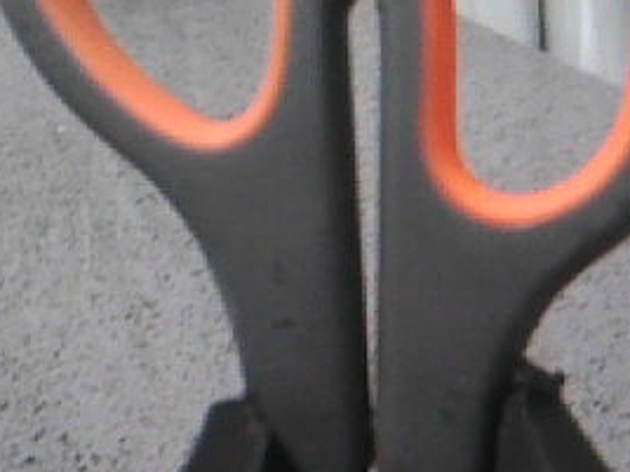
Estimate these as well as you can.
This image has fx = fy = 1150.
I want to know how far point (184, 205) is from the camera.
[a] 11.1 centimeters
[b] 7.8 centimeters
a
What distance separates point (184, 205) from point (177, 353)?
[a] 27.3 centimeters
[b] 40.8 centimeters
a
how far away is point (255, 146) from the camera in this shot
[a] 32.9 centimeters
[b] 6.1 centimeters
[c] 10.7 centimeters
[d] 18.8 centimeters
c
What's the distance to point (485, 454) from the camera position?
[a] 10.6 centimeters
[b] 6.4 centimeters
a
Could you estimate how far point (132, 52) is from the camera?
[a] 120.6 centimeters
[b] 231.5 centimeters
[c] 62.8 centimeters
c
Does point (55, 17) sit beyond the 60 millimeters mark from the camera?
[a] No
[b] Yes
b
